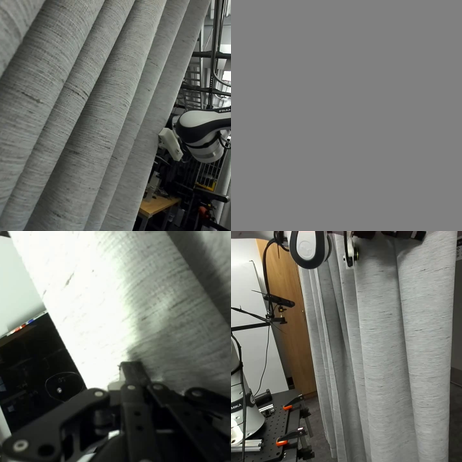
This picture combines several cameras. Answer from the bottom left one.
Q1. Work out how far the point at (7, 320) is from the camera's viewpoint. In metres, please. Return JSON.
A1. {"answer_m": 1.578}

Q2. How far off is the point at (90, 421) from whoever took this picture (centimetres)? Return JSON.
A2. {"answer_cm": 12.3}

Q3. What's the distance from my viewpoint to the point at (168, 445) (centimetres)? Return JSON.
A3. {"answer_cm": 9.2}

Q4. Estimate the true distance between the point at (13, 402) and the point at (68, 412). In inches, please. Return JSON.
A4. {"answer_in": 68.6}

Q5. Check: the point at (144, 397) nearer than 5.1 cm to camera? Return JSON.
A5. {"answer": false}

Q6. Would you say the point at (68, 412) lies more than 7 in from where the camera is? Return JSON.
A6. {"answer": false}

